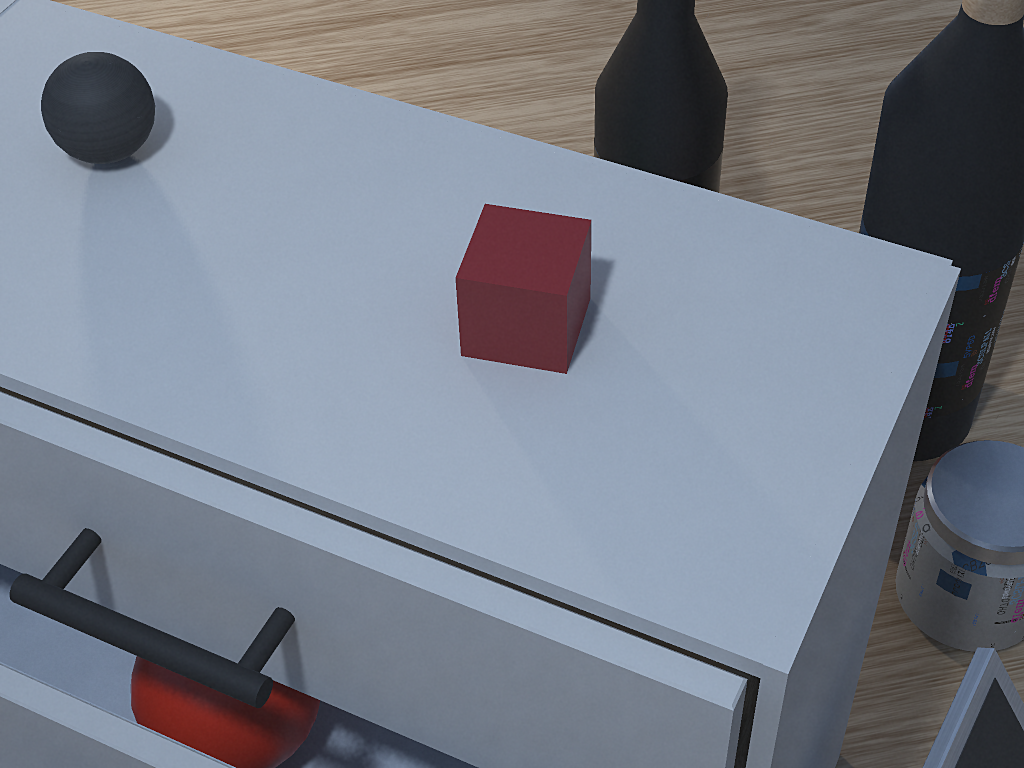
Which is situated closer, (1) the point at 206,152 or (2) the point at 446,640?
(2) the point at 446,640

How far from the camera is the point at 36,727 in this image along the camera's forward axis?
0.625 metres

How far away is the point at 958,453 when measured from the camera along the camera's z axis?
33.77 inches

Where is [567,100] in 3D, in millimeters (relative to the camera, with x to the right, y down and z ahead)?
(42, -214, 1220)

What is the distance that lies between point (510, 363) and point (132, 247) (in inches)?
6.08

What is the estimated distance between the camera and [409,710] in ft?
1.878

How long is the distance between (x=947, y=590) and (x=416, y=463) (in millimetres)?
423

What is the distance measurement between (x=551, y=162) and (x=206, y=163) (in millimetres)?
135

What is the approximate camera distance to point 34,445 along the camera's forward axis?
56.0 cm

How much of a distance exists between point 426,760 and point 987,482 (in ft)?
1.103

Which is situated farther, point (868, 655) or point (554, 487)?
point (868, 655)

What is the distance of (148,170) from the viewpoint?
632mm

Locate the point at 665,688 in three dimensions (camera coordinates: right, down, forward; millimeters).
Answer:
(46, 91, 485)

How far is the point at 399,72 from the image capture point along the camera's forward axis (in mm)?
1248

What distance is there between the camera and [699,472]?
523 millimetres

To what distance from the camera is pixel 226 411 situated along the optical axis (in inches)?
21.51

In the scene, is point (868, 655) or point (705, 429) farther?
point (868, 655)
